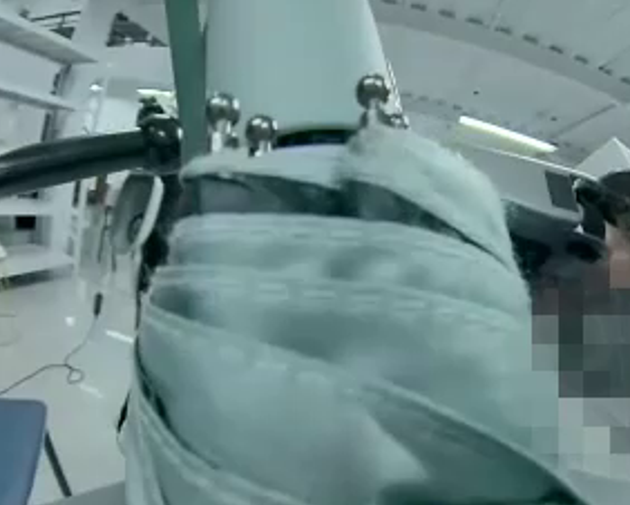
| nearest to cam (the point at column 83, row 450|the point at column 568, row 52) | point at column 83, row 450 |
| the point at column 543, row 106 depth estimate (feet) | 10.3 |
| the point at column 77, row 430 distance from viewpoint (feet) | 3.8 |
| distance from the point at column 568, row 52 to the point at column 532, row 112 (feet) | 4.4 |
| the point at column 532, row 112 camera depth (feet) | 11.2 |
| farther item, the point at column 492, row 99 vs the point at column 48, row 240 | point at column 492, row 99 |
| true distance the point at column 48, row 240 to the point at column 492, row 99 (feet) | 16.2 |
